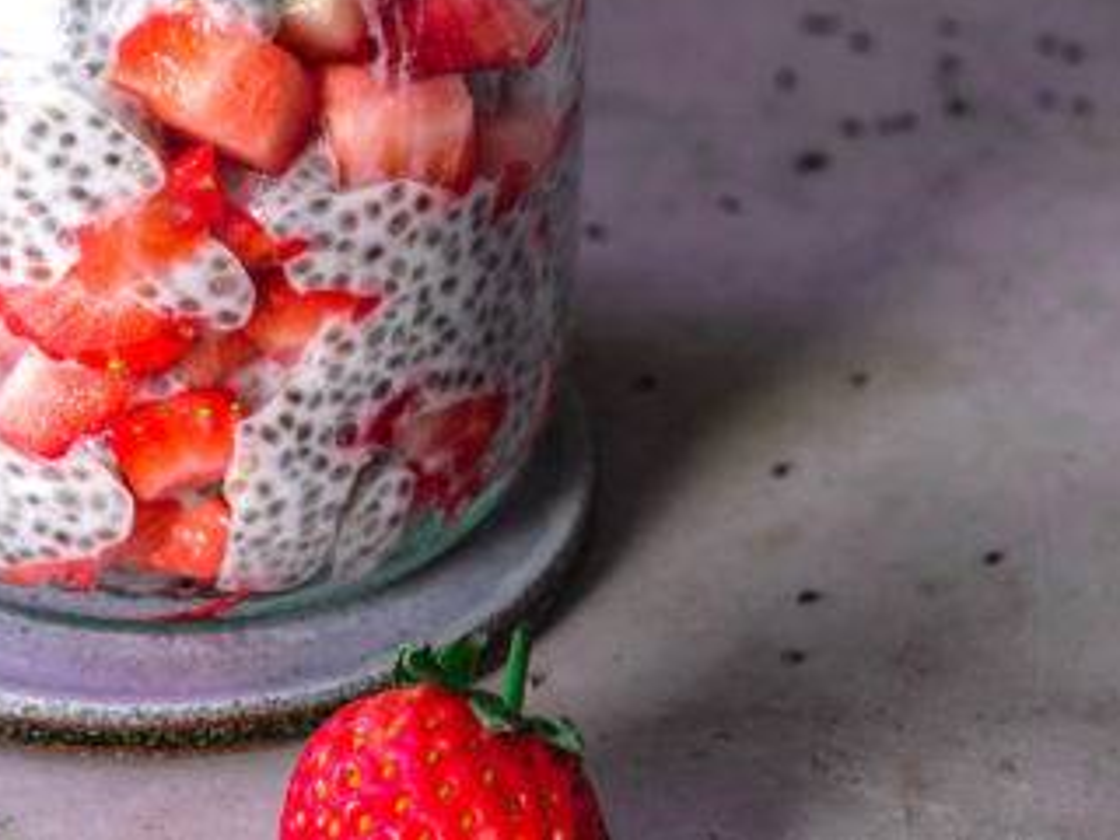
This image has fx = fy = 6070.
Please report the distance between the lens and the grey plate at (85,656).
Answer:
Looks like 58 cm.
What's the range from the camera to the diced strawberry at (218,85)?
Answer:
Roughly 55 cm.
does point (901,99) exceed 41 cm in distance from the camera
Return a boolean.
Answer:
True
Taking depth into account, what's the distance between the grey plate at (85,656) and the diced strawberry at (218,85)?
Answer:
Straight line: 7 cm.
